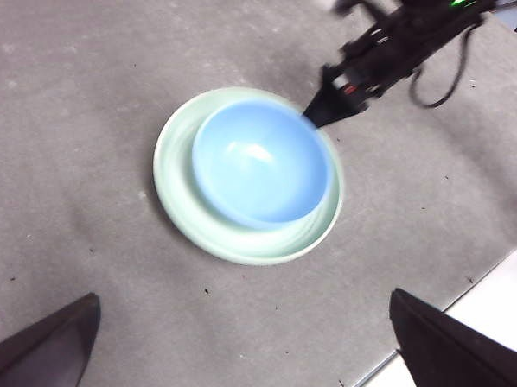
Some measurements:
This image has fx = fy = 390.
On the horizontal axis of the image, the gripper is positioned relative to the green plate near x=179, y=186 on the right.
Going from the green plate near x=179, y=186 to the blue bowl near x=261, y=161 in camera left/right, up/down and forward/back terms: 9.1cm right, 3.2cm up and 4.8cm forward.
